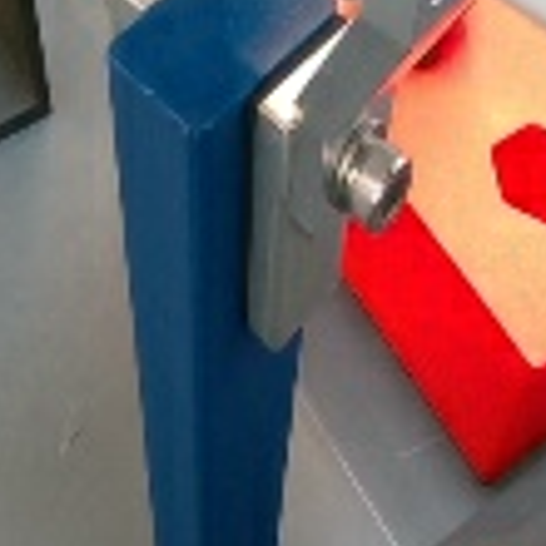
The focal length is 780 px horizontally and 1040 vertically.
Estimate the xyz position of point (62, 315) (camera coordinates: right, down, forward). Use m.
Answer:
(-0.078, 0.012, 0.282)

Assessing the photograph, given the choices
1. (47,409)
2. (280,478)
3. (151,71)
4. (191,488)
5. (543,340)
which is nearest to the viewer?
(151,71)

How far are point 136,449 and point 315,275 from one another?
5.30 inches

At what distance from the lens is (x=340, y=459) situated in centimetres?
25.9

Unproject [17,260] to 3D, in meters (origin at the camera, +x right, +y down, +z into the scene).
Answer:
(-0.099, -0.004, 0.294)

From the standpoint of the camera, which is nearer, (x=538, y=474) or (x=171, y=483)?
(x=171, y=483)

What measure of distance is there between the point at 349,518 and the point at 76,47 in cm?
21.1

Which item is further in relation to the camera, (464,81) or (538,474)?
(464,81)

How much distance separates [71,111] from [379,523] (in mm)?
189

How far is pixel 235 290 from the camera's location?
14.1cm

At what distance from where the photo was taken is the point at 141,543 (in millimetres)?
239

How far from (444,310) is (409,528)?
0.053 metres

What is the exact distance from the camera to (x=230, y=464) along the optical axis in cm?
17.1

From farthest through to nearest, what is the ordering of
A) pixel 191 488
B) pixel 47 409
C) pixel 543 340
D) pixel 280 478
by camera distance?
pixel 47 409, pixel 543 340, pixel 280 478, pixel 191 488

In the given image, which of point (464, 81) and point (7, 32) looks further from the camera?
point (7, 32)

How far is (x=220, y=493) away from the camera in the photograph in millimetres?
174

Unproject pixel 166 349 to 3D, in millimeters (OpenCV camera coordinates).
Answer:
(-21, 11, 148)

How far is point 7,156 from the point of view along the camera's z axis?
32.2 cm

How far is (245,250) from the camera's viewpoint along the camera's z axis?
13.7 cm

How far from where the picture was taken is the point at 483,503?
0.834 ft

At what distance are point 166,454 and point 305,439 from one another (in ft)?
0.331

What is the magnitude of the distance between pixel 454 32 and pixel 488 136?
0.040 metres

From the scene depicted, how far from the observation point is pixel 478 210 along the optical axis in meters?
0.248
